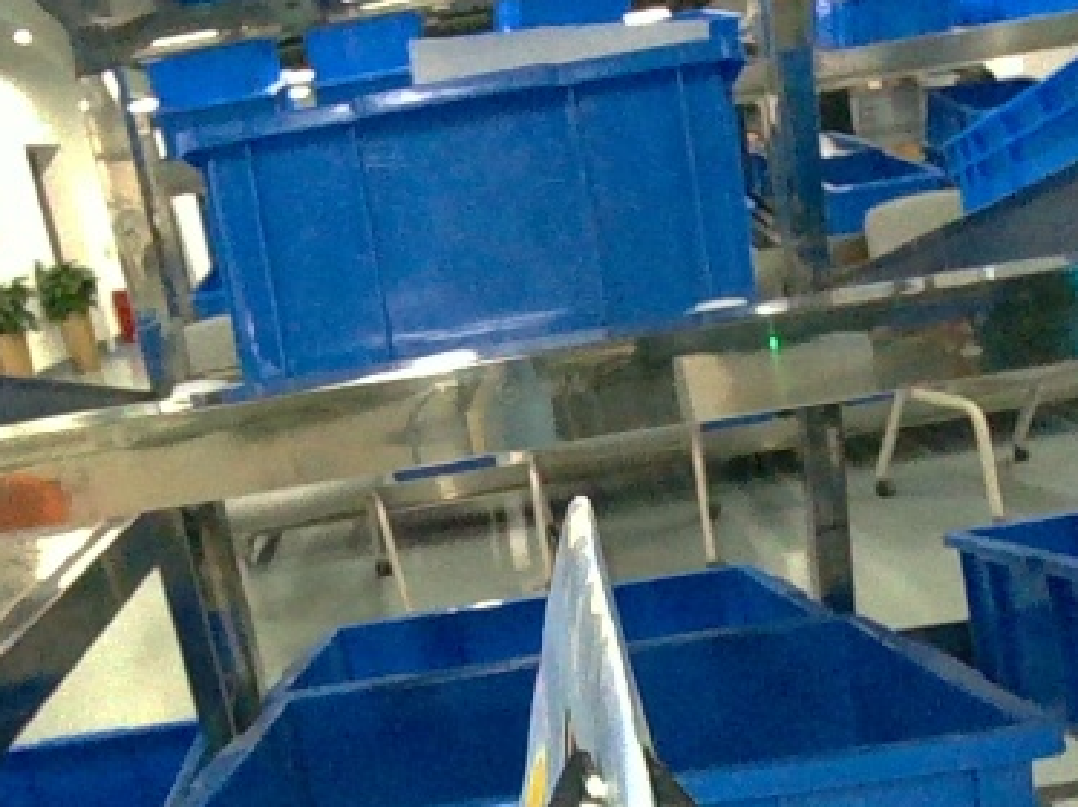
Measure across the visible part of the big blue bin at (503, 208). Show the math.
Actual size ≈ 32.5 cm
Edges: (217, 260), (739, 167)
Apparent size = √((739 - 217)² + (260 - 167)²) = 530 px
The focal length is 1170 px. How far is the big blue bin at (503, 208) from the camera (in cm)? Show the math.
Distance = focal length × actual size / apparent size = 1170 × 32.5 / 530 = 71.7 cm
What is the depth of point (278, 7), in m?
1.007
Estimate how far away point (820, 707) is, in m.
0.903
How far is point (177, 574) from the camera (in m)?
1.203
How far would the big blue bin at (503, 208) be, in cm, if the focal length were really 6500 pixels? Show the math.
Distance = focal length × actual size / apparent size = 6500 × 32.5 / 530 = 398.6 cm
